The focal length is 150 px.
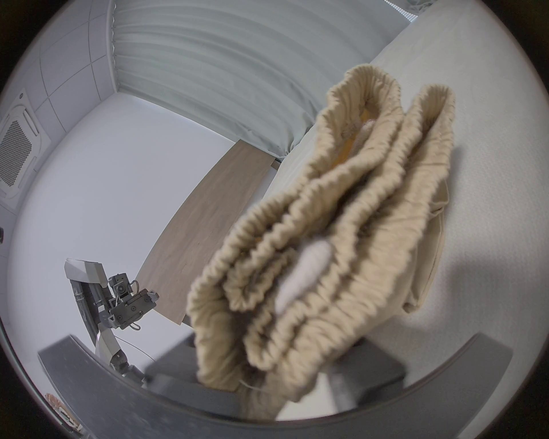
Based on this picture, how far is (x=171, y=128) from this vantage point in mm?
1111

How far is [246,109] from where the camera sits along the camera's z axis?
3.344 feet

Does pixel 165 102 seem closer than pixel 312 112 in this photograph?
No

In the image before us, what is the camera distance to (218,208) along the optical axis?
1014 millimetres

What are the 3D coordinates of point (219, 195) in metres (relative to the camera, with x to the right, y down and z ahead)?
(-0.398, -0.178, 1.047)

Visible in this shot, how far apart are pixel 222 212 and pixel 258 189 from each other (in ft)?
1.157

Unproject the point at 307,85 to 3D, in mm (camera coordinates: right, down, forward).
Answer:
(216, -870, 738)

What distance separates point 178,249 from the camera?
0.835m

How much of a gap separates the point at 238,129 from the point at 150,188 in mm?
900

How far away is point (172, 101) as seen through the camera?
3.376ft

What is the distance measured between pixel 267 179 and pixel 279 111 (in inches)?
21.87

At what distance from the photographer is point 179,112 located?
1126mm

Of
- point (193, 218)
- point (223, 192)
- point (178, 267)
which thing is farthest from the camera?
point (223, 192)

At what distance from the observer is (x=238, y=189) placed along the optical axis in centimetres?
111.2

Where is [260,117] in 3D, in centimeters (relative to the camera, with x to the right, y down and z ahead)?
(-11.0, -83.3, 105.3)

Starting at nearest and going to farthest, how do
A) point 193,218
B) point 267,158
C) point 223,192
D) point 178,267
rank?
point 178,267 → point 193,218 → point 223,192 → point 267,158

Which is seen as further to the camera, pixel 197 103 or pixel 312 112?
pixel 197 103

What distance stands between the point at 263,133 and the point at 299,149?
0.537 meters

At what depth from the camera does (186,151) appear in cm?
110.3

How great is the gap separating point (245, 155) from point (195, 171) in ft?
1.468

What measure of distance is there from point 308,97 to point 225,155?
2.611 ft

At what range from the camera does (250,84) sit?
32.45 inches

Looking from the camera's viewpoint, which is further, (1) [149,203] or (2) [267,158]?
(2) [267,158]
